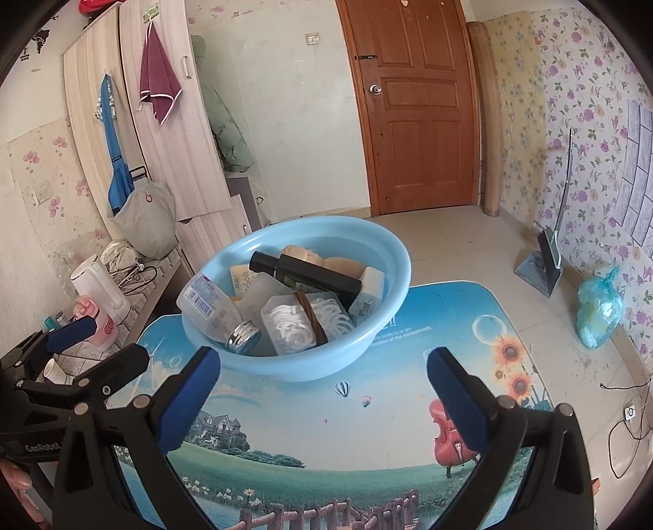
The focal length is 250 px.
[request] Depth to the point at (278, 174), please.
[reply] 150.6 cm
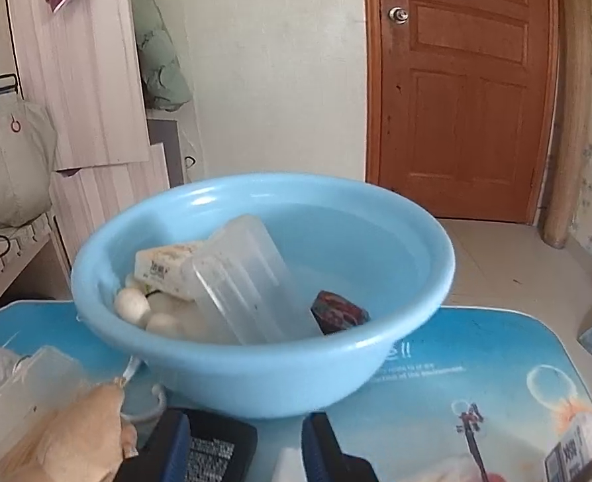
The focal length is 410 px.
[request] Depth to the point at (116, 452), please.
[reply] 17.2 cm
